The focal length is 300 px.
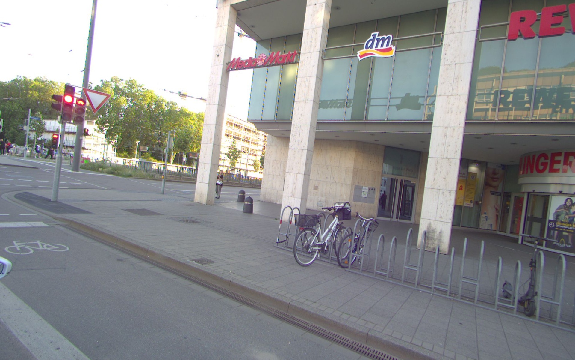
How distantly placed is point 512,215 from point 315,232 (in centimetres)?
1739

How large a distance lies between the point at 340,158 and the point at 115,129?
24.6m

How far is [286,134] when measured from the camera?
17.7 meters

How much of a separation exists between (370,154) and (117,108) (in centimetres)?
7247

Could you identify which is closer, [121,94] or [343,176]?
[343,176]

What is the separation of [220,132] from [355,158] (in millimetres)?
7601

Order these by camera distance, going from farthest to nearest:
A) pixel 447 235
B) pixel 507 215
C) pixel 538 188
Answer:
1. pixel 507 215
2. pixel 538 188
3. pixel 447 235

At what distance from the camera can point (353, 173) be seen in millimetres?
16800

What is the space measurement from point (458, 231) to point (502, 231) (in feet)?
13.8

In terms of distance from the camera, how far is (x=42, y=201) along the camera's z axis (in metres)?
9.36

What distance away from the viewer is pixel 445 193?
8.80 m

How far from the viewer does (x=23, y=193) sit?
10469 millimetres

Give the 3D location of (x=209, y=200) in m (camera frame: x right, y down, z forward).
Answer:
(-3.79, 0.59, 14.20)

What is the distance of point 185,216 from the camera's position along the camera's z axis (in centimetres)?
1021

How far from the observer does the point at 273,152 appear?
19261 millimetres

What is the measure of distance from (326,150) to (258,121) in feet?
14.1

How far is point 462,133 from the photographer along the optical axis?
8.63 m

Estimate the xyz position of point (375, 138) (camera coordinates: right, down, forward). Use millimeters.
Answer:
(4419, -2446, 15112)

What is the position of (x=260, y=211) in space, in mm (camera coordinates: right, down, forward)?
(-1359, 1115, 14481)

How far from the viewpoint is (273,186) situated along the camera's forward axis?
1918 centimetres

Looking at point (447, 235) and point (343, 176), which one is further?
point (343, 176)

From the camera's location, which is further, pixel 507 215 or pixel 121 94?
pixel 121 94

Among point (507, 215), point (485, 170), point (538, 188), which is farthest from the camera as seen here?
point (485, 170)
